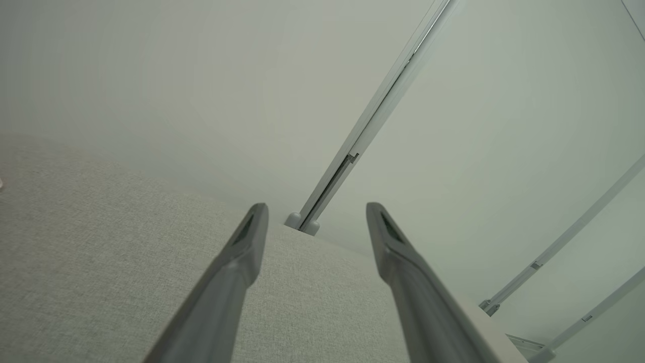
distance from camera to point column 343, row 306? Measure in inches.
13.6 in
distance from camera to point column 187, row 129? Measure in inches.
25.3 in
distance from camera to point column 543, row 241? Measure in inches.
40.5 in
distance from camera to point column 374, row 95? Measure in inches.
26.4 in
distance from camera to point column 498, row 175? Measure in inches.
33.1 in
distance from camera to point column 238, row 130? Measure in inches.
26.1 in
